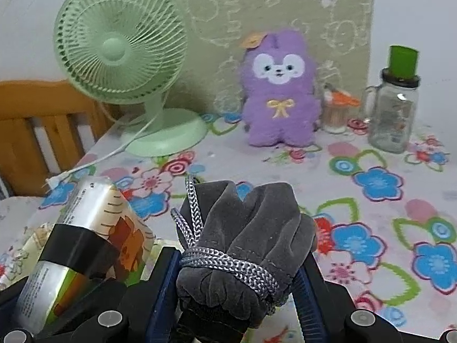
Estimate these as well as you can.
Prompt: If a push sent the green desk fan sliding away from the purple plush rabbit, which direction would it head from the camera's viewpoint, right or left?
Response: Left

Prompt: Suppose a person claims the green desk fan is farther from the lens than the grey drawstring pouch. Is that person right or wrong?
Response: Right

Prompt: For someone standing across from the camera and looking straight back at it, is the green desk fan to the right or left of the purple plush rabbit?
Response: Right

